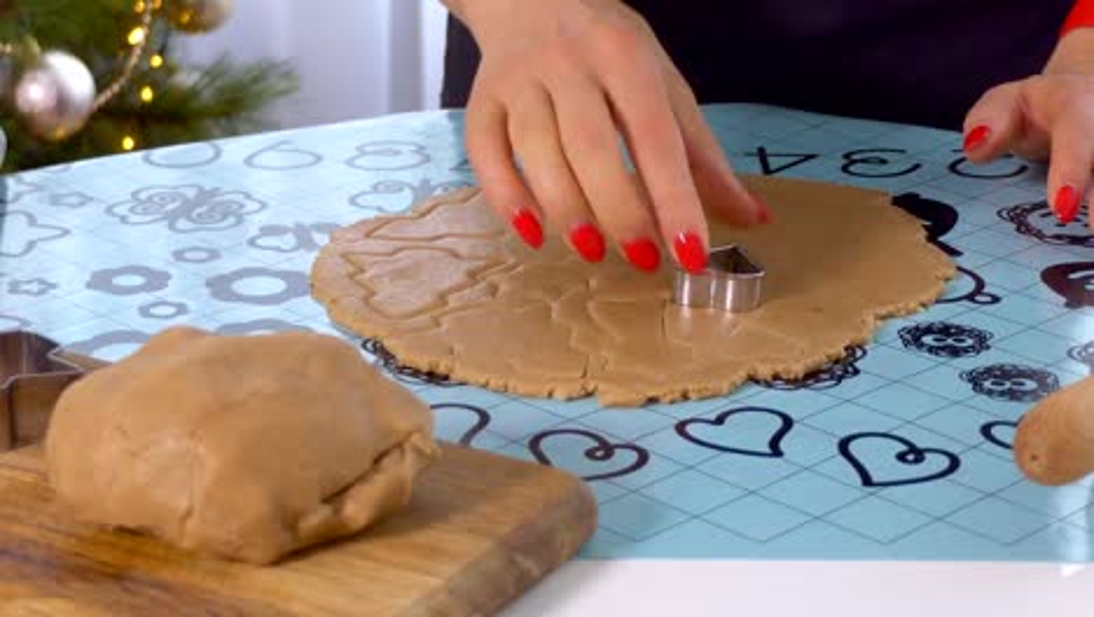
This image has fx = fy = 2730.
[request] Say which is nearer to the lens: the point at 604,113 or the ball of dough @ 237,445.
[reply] The closer one is the ball of dough @ 237,445.
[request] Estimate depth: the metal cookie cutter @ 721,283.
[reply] Maybe 1.45 m.
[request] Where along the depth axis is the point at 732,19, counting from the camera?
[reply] About 1.86 m from the camera.
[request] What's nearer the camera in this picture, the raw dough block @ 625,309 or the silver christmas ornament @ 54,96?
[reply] Closer: the raw dough block
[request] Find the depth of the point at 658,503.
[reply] It's about 1.25 m away.
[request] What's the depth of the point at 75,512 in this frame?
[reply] About 1.19 m from the camera.
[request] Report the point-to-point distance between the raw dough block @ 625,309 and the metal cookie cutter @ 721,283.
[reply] Looks like 0.05 m.
